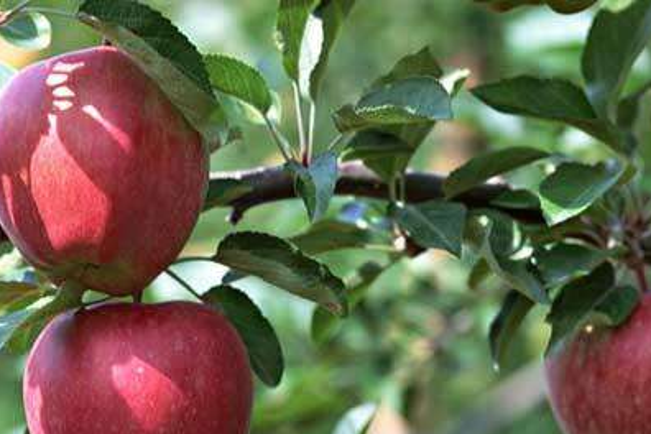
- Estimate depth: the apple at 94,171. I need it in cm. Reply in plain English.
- The z-distance from the camera to the apple at 94,171 is 75.7 centimetres.
